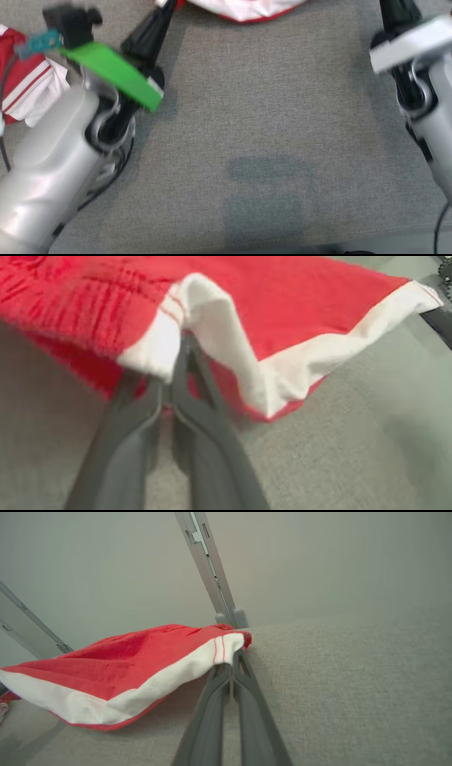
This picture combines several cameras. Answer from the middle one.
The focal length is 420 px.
Point [264, 473] sits deeper in the scene than point [53, 471], by 7.7 cm.
Of point [59, 471] and point [364, 404], the more distant from the viewpoint is point [364, 404].
The estimated depth of point [36, 377] from the camera is 17.3 cm.
Looking at point [435, 407] and point [281, 481], the camera sits closer to point [281, 481].
The distance of point [264, 473] from point [36, 377] is about 12.6 cm.
